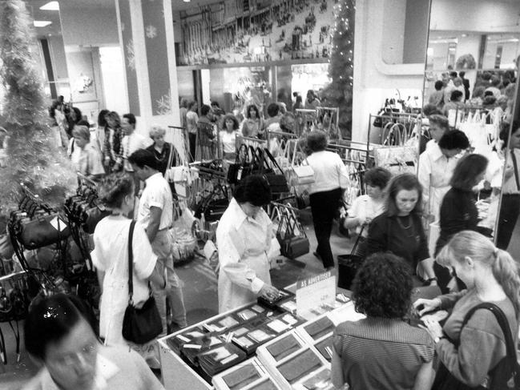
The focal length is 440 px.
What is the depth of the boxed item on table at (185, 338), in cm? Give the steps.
Edge pixels: (170, 346), (208, 332)
Real size ≈ 22.2 cm
Apparent size = √((208 − 170)² + (346 − 332)²) = 40 px
Depth = focal length × real size ÷ apparent size = 440 × 22.2 ÷ 40 = 244.2 cm
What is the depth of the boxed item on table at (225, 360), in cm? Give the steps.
Edge pixels: (200, 369), (240, 348)
Real size ≈ 22.1 cm
Apparent size = √((240 − 200)² + (369 − 348)²) = 45 px
Depth = focal length × real size ÷ apparent size = 440 × 22.1 ÷ 45 = 216.1 cm
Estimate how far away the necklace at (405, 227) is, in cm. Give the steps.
Edge pixels: (409, 216), (409, 236)
Real size ≈ 13.1 cm
Apparent size = 236 − 216 = 20 px
Depth = focal length × real size ÷ apparent size = 440 × 13.1 ÷ 20 = 288.2 cm
